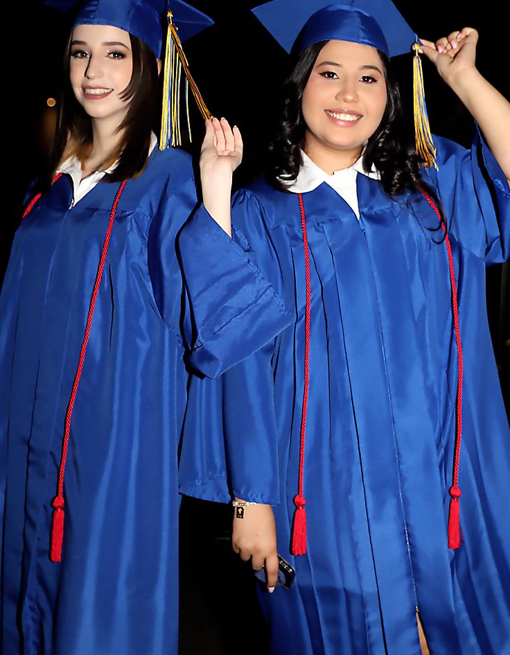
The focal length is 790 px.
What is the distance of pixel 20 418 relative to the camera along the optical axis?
155 cm

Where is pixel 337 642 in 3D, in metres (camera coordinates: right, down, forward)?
(0.16, 0.62, 1.55)

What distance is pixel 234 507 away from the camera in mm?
1531

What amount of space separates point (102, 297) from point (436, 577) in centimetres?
85

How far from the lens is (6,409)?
1597 mm

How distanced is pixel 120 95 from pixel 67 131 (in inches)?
8.3

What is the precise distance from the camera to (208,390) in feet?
5.19

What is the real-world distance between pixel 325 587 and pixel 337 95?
968 millimetres

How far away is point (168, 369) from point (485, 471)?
68 centimetres

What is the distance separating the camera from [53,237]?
1.55 metres

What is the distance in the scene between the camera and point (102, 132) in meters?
1.62

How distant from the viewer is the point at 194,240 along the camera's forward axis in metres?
1.43

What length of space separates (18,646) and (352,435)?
78cm

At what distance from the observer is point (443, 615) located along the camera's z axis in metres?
1.54

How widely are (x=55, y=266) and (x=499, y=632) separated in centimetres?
116

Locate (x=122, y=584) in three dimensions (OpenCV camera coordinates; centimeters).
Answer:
(-25, 48, 147)

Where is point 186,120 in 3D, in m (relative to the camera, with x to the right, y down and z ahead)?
(-0.15, -0.46, 1.76)

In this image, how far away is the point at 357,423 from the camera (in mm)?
1515
